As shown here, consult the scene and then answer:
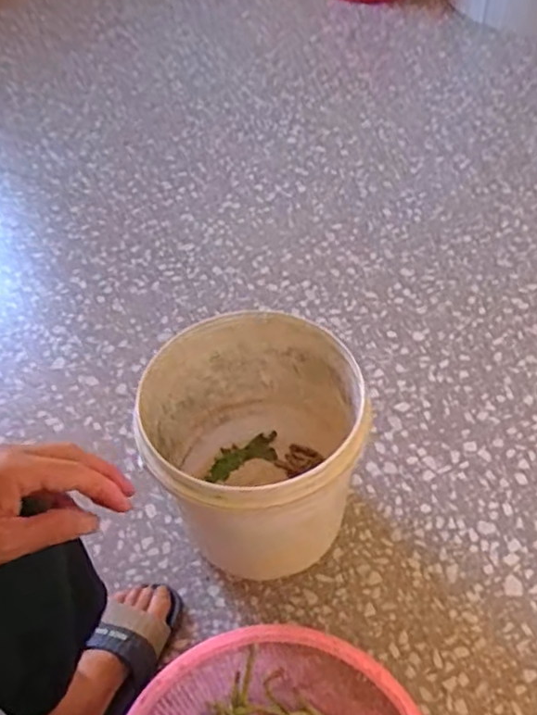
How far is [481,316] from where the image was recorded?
46.87 inches

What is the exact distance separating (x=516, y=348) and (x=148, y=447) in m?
0.707

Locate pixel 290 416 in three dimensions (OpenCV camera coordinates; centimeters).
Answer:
(3.3, 8.9, 98.0)

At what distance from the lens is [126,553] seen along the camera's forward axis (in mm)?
910

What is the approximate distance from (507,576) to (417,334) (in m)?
0.453

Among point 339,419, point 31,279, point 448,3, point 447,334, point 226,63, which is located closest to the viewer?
point 339,419

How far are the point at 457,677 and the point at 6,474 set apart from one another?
63.4 cm

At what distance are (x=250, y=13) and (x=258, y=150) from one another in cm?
80.1

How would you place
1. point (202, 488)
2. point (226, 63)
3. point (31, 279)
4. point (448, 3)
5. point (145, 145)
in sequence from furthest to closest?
point (448, 3), point (226, 63), point (145, 145), point (31, 279), point (202, 488)

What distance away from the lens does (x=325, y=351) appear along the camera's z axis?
2.703ft

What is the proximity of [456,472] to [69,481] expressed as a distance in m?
0.701

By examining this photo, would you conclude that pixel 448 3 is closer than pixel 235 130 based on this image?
No

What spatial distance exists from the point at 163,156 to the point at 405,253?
24.79 inches

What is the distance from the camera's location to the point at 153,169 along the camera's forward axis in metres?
1.514

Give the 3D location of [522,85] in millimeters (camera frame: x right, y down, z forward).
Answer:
(656, -701, 1736)

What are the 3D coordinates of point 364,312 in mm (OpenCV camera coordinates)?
(177, -81, 1210)

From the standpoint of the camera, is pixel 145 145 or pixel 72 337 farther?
pixel 145 145

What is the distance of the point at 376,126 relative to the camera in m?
1.618

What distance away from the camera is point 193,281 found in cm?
128.3

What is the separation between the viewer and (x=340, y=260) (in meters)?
1.309

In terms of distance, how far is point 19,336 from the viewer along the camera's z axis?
120.1 cm

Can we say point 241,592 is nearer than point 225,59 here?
Yes

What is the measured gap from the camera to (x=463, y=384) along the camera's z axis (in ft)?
3.573
